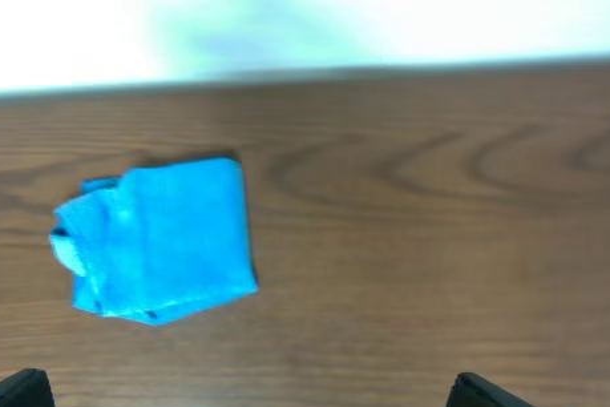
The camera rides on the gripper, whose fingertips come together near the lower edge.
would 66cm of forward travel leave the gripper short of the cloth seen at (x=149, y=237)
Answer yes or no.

no

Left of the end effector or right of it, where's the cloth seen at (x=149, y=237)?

left

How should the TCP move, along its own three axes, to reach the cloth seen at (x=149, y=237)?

8.7cm left / 9.6cm down / 27.8cm forward

